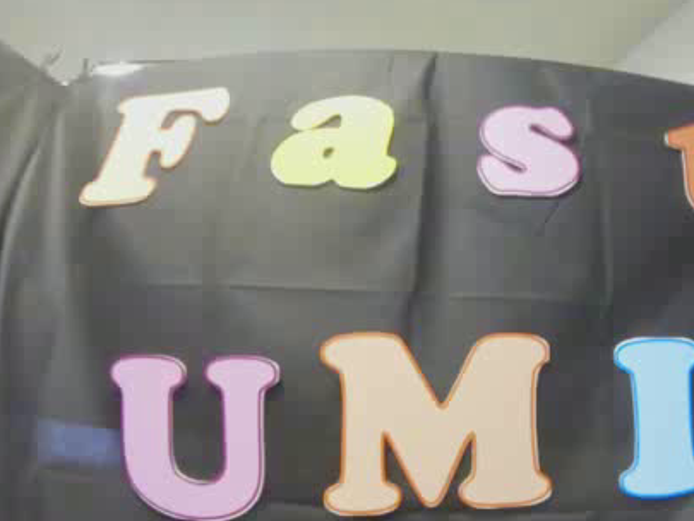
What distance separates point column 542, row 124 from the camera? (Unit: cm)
~115.4 centimeters
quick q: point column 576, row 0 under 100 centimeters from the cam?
No
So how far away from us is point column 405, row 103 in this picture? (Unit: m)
~1.207 meters
